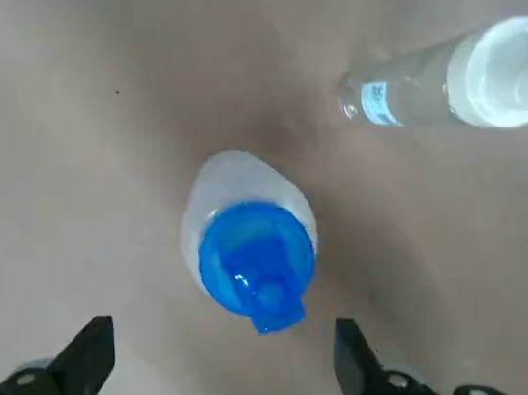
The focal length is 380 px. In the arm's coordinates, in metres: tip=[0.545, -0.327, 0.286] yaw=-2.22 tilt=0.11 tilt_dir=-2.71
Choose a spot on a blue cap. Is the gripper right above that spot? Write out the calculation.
Blue cap: at (256, 249)
Spot straight below the gripper: (224, 288)
Error right in the picture ≈ 0.017 m
Error up in the picture ≈ 0.020 m
Picture right, in the arm's axes = (cos(yaw), sin(yaw)) = (cos(-2.22), sin(-2.22)) = (-0.605, -0.797)
Picture up, in the arm's axes = (-sin(yaw), cos(yaw)) = (0.797, -0.605)
Move = error right × picture right + error up × picture up = 0.017 × (-0.605, -0.797) + 0.020 × (0.797, -0.605) = (0.006, -0.026) m
Target = tip + move = (0.545, -0.327) + (0.006, -0.026) = (0.551, -0.353) m
Distance to move = √(0.006² + (-0.026)²) = 0.027 m
Lined up (within 0.02 m)? 0.027 ≥ 0.02, so no
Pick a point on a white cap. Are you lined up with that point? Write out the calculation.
White cap: at (501, 67)
Spot straight below the gripper: (224, 288)
Error right in the picture ≈ 0.150 m
Error up in the picture ≈ 0.112 m
Picture right, in the arm's axes = (cos(yaw), sin(yaw)) = (cos(-2.22), sin(-2.22)) = (-0.605, -0.797)
Picture up, in the arm's axes = (-sin(yaw), cos(yaw)) = (0.797, -0.605)
Move = error right × picture right + error up × picture up = 0.150 × (-0.605, -0.797) + 0.112 × (0.797, -0.605) = (-0.001, -0.187) m
Target = tip + move = (0.545, -0.327) + (-0.001, -0.187) = (0.544, -0.514) m
Distance to move = √((-0.001)² + (-0.187)²) = 0.187 m
Lined up (within 0.02 m)? 0.187 ≥ 0.02, so no
